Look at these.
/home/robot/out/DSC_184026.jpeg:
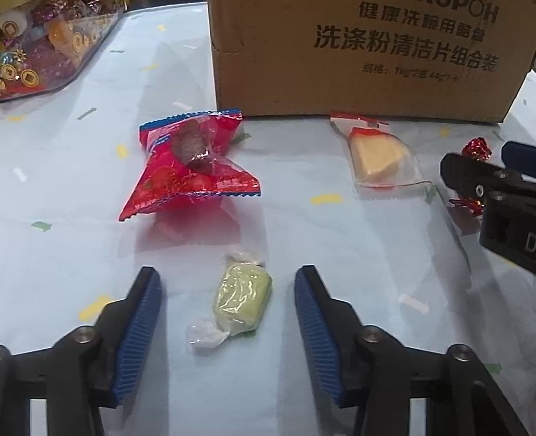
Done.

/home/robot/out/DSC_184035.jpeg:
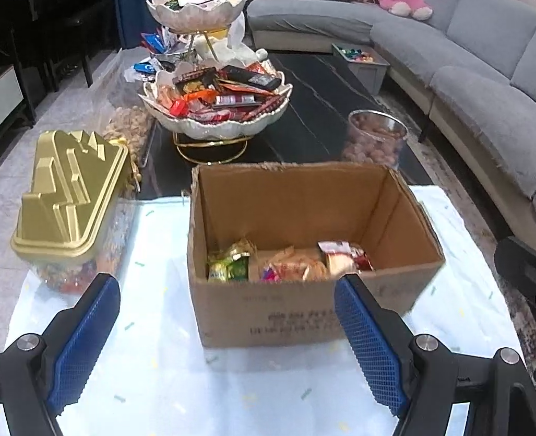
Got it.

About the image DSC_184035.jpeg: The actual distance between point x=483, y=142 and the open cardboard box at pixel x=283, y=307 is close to 104 cm.
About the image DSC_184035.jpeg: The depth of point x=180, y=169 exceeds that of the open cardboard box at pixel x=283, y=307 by 29 cm.
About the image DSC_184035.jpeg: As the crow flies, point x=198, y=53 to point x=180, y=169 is 46 cm.
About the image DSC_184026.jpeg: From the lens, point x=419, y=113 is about 19 cm away.
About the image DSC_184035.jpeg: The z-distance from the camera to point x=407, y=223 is 34 cm.
